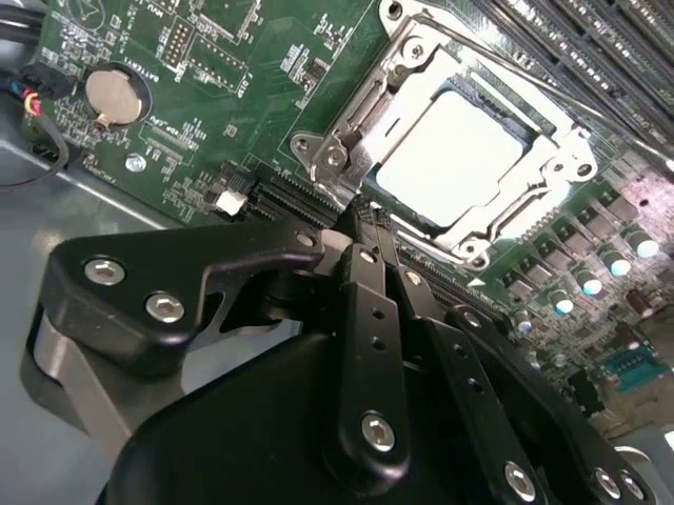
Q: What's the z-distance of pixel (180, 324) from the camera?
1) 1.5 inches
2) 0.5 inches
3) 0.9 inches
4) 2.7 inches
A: 4) 2.7 inches
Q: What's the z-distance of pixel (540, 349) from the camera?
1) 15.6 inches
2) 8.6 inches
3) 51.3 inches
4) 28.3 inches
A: 2) 8.6 inches
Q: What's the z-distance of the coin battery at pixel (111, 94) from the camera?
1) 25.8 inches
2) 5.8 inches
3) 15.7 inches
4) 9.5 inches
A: 2) 5.8 inches
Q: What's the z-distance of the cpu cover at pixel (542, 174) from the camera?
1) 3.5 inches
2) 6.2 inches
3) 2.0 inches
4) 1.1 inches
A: 2) 6.2 inches
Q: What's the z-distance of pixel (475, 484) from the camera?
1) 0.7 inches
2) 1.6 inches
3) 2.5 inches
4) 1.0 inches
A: 3) 2.5 inches
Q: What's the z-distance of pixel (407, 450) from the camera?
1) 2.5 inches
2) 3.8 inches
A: 1) 2.5 inches
